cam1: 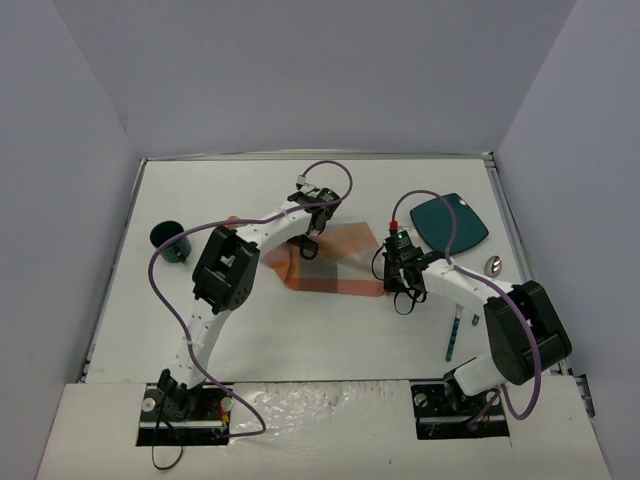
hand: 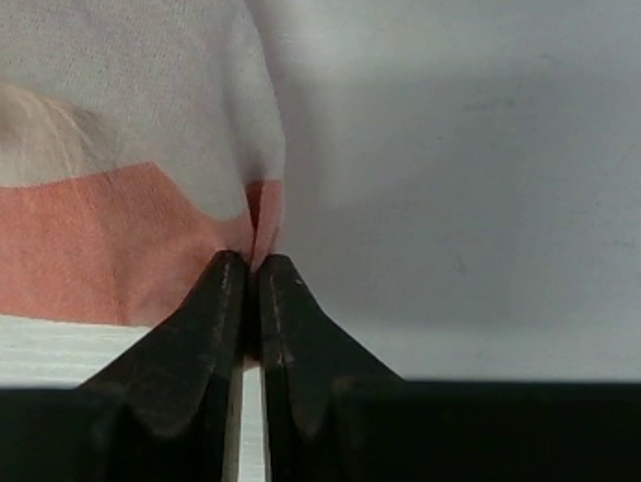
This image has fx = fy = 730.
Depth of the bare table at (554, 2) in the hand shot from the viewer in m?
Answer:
~0.14 m
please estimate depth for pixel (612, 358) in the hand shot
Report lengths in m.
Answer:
~0.17 m
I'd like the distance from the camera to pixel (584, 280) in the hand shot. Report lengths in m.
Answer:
~0.16 m
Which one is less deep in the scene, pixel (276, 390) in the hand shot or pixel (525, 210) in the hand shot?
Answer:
pixel (276, 390) in the hand shot
